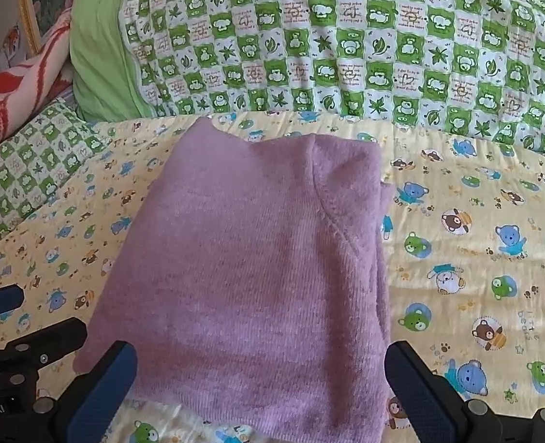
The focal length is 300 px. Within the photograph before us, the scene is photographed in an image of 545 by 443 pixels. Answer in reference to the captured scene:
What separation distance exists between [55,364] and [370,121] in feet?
1.548

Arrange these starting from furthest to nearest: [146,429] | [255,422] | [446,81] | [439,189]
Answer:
[446,81] → [439,189] → [146,429] → [255,422]

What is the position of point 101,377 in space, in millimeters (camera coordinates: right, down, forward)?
(-52, 46, 70)

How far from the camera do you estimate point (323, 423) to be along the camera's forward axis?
12.8 cm

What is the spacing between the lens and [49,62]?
47.1 centimetres

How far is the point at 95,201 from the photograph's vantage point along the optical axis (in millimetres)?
429

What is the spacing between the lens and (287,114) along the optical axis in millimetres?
428

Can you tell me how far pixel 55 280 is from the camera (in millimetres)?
302

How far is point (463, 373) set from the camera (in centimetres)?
15.2

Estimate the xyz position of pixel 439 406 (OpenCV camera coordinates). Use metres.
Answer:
(0.048, 0.050, 0.062)

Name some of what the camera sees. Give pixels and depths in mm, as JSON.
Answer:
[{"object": "yellow bear-print sheet", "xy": [505, 276], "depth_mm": 197}, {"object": "green checked pillow", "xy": [29, 169], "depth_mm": 457}]

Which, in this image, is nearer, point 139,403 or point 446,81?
point 139,403

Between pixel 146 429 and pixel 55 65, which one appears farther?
pixel 55 65

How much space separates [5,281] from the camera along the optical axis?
1.043 ft

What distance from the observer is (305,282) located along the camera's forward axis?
17.6cm

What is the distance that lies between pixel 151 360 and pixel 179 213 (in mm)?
118

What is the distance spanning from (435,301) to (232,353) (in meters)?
0.163

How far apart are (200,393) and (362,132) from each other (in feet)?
1.164
